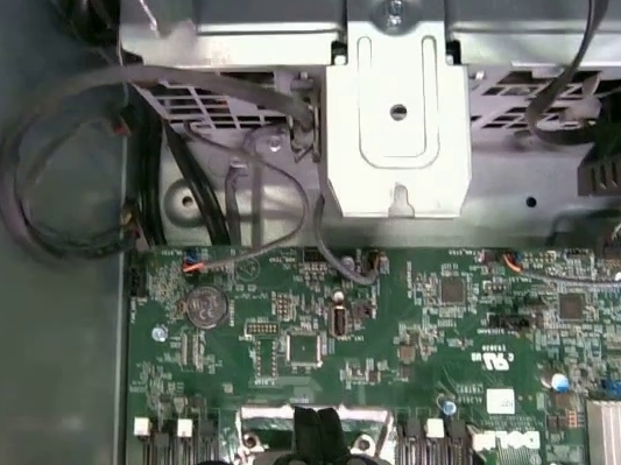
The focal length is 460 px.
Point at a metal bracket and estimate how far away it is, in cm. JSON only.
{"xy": [397, 154], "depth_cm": 15.2}
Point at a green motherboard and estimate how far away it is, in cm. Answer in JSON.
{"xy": [461, 364], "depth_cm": 22.7}
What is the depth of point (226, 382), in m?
0.23
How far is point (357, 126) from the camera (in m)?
0.15
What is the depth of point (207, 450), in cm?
22.5
